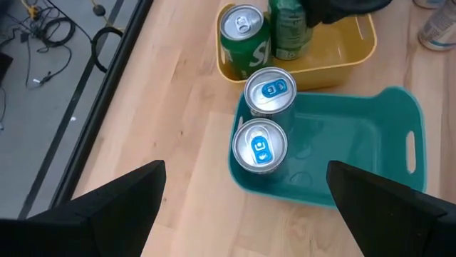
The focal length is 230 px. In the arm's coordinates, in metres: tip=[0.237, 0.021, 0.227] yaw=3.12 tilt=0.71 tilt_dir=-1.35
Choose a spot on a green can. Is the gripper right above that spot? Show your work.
Green can: pixel (244, 24)
Going straight down, the gripper lands at: (269, 195)
Gap right in the picture ≈ -0.015 m
Gap up in the picture ≈ 0.200 m
Picture right, in the arm's axes = (cos(yaw), sin(yaw)) = (cos(3.12), sin(3.12)) = (-1.000, 0.022)
Picture up, in the arm's axes = (-sin(yaw), cos(yaw)) = (-0.022, -1.000)
Move = gap right × picture right + gap up × picture up = -0.015 × (-1.000, 0.022) + 0.200 × (-0.022, -1.000) = (0.011, -0.200) m
Goal = tip + move = (0.237, 0.021) + (0.011, -0.200) = (0.248, -0.179) m
Length of the move = √(0.011² + (-0.200)²) = 0.200 m
Lined up (within 0.02 m)? 0.200 ≥ 0.02, so no
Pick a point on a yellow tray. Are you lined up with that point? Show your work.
Yellow tray: pixel (344, 40)
Going straight down, the gripper lands at: (269, 195)
Gap right in the picture ≈ 0.133 m
Gap up in the picture ≈ 0.243 m
Picture right, in the arm's axes = (cos(yaw), sin(yaw)) = (cos(3.12), sin(3.12)) = (-1.000, 0.022)
Picture up, in the arm's axes = (-sin(yaw), cos(yaw)) = (-0.022, -1.000)
Move = gap right × picture right + gap up × picture up = 0.133 × (-1.000, 0.022) + 0.243 × (-0.022, -1.000) = (-0.138, -0.240) m
Goal = tip + move = (0.237, 0.021) + (-0.138, -0.240) = (0.099, -0.219) m
Length of the move = √((-0.138)² + (-0.240)²) = 0.277 m
Lined up (within 0.02 m)? 0.277 ≥ 0.02, so no
